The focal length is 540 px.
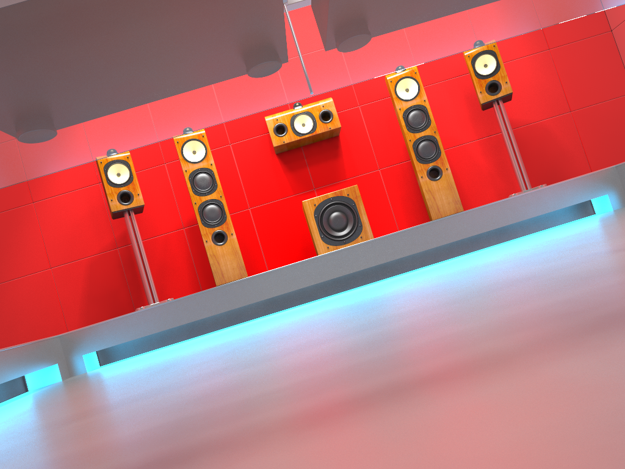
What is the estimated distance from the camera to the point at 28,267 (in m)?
3.92

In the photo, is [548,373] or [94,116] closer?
[548,373]

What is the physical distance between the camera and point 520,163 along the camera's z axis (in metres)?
3.49

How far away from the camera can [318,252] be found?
333 cm

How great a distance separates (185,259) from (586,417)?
3.70 meters

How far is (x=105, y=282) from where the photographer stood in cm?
392

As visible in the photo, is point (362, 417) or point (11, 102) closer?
point (362, 417)

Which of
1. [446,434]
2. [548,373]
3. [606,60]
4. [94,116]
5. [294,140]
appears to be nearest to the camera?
[446,434]

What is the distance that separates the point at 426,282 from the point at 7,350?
6.49 feet

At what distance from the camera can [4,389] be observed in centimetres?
279

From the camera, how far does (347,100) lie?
4030 mm

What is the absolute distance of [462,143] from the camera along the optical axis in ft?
13.2

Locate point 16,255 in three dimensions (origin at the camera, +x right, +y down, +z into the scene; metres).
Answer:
(-2.15, 0.15, 3.93)

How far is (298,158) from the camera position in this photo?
13.1 feet

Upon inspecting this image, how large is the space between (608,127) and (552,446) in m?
4.29

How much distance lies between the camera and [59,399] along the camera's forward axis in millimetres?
1945

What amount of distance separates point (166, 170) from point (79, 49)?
350cm

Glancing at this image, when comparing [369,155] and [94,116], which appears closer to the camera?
[94,116]

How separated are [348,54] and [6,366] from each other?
2418 mm

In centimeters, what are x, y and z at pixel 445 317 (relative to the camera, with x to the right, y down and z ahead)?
(27, 17, 111)

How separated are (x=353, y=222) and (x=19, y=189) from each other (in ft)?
8.16

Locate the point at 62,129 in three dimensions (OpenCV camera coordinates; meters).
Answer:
(-0.37, -0.15, 0.80)

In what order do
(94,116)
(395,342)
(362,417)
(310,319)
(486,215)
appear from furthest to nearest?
(486,215), (310,319), (395,342), (94,116), (362,417)
